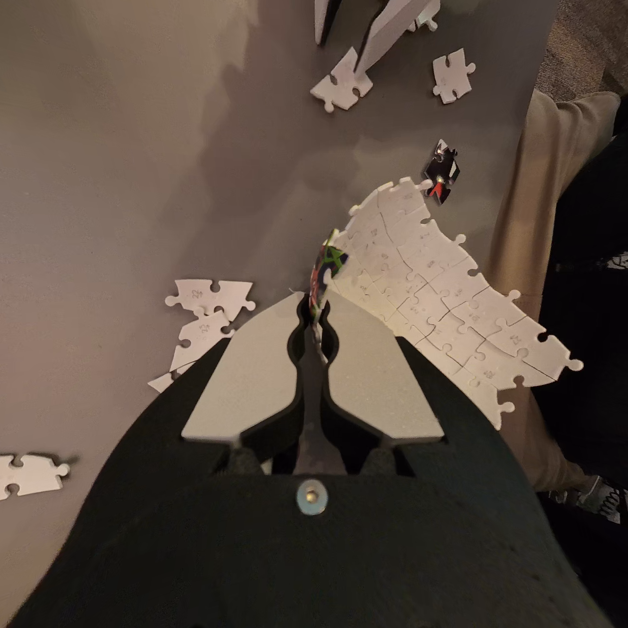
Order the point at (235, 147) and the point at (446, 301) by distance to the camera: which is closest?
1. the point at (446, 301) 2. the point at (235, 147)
2. the point at (235, 147)
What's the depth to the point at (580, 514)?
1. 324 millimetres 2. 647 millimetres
1. 324 millimetres
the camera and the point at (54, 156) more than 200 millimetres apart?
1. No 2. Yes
1. No
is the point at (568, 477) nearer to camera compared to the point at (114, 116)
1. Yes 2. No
2. No
